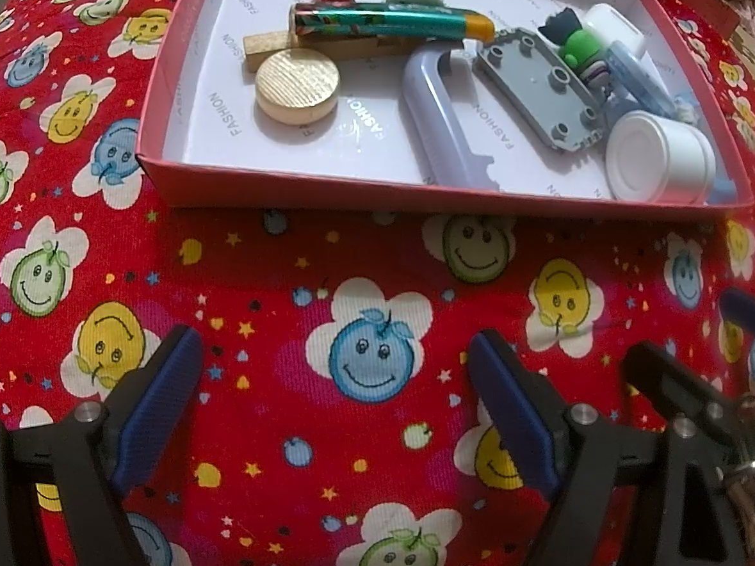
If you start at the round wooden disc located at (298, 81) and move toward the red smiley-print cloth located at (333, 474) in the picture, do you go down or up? down
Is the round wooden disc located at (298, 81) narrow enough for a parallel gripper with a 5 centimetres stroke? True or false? true
